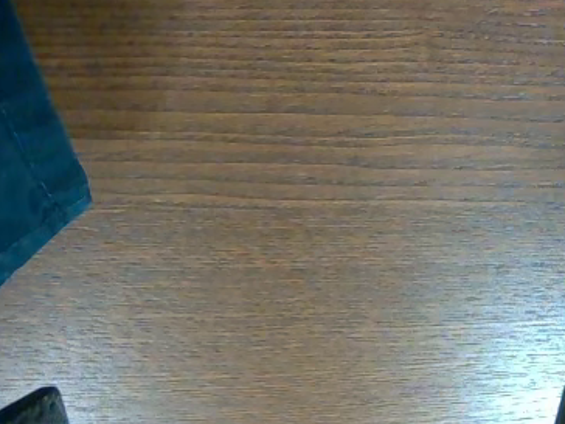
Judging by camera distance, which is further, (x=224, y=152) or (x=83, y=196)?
(x=224, y=152)

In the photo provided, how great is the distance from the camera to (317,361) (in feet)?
0.685

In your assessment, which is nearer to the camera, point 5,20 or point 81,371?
point 5,20

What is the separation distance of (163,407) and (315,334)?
0.074m

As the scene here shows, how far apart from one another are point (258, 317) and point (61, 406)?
4.49 inches

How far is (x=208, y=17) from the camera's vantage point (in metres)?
0.170

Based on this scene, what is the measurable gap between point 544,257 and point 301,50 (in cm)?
12.3

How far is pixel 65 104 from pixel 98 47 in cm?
2.3

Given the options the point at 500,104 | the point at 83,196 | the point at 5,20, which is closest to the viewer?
the point at 5,20

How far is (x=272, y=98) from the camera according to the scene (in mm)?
177

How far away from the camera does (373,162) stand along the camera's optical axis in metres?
0.183

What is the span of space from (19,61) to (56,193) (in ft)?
0.127

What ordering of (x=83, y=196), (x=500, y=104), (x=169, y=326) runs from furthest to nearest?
(x=169, y=326) > (x=500, y=104) > (x=83, y=196)

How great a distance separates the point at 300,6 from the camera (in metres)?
0.168

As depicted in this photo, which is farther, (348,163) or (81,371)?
(81,371)

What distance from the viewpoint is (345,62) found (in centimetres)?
17.3

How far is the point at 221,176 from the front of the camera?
18.6 cm

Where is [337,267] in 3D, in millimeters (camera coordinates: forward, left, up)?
(196, -22, -22)

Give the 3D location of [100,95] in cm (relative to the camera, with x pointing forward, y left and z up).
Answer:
(17.8, 6.2, 3.9)

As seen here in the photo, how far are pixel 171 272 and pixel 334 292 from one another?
0.064 meters

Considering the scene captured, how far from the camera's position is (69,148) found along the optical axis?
0.141m

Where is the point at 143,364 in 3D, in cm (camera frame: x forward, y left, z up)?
(21.0, 5.7, -6.3)

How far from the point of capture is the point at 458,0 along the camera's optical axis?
166 mm
